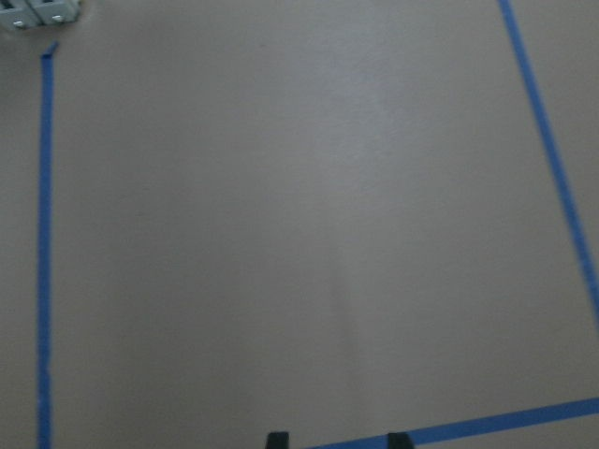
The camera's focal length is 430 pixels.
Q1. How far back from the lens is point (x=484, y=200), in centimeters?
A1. Approximately 33.2 centimeters.

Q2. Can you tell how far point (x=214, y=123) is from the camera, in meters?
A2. Approximately 0.354 meters.

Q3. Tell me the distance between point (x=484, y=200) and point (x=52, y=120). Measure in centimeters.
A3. Approximately 35.3 centimeters.

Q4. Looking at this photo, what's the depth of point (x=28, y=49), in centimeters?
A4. Approximately 37.6 centimeters.

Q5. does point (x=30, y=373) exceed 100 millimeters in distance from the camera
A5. Yes.

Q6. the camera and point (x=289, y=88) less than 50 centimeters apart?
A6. Yes.

